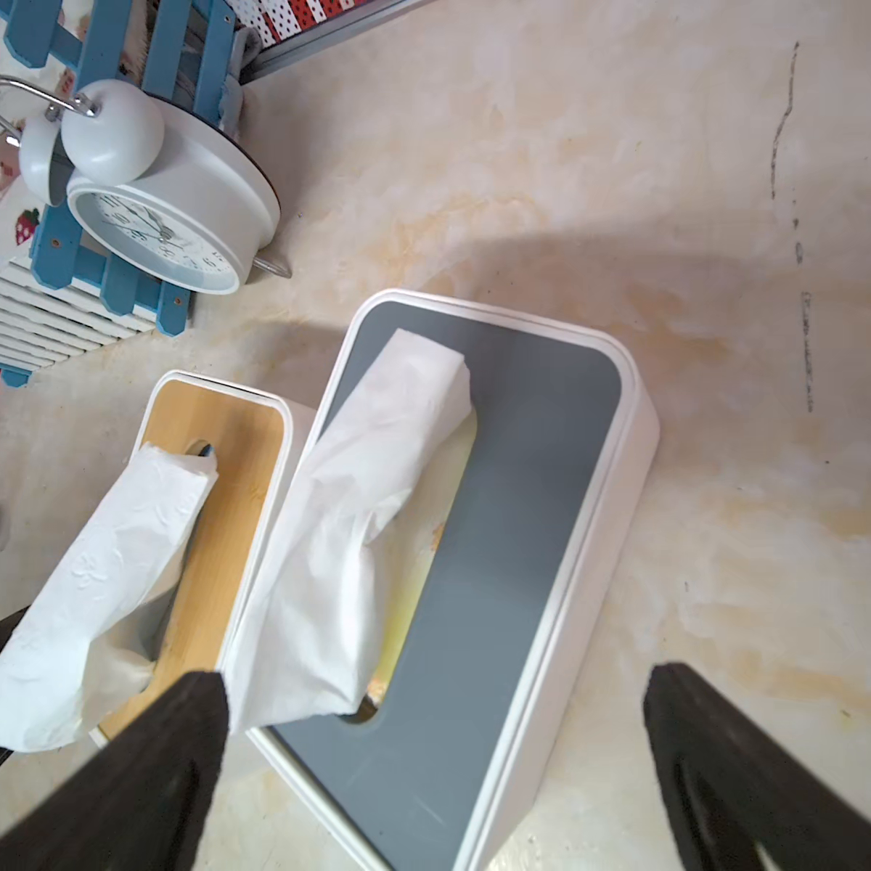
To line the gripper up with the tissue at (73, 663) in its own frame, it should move 5.2 in to the left and 2.6 in down.
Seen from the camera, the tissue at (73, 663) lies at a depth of 7.1 in.
